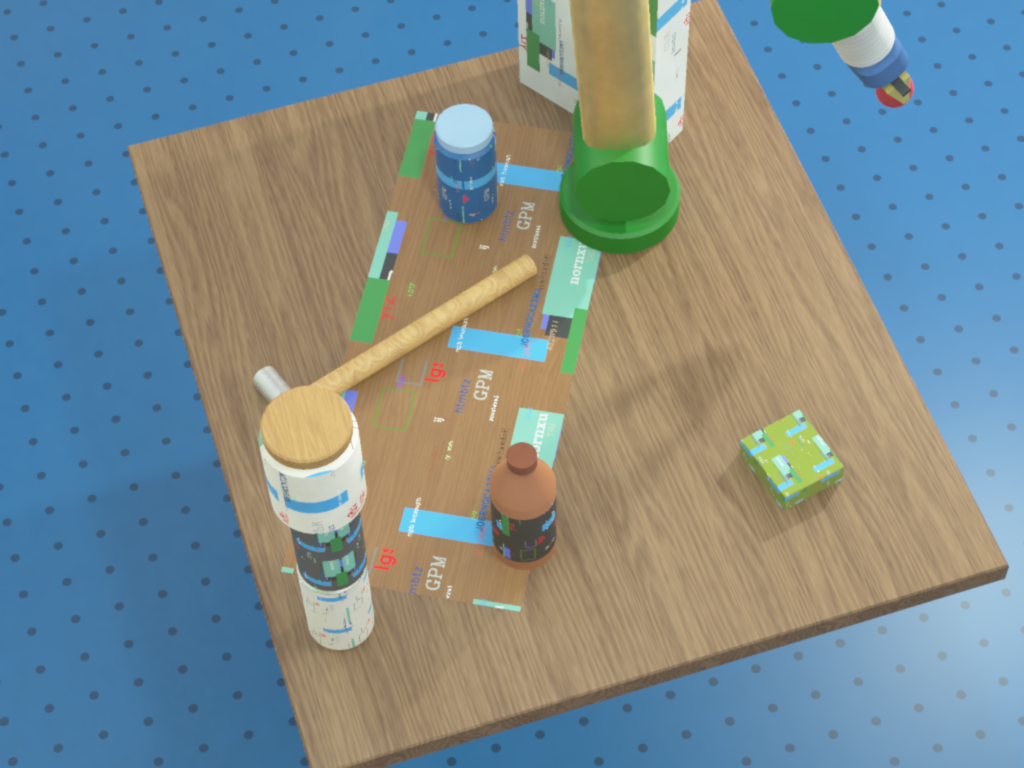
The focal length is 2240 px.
what is distance of the box at pixel (791, 459) to the camera
Round it. Don't use digits.
eight feet

depth of the hammer at pixel (409, 333)
Round it. Don't use digits.
eight feet

quick check: the jar at pixel (312, 459) or the point at (728, 650) closer to cam?
the jar at pixel (312, 459)

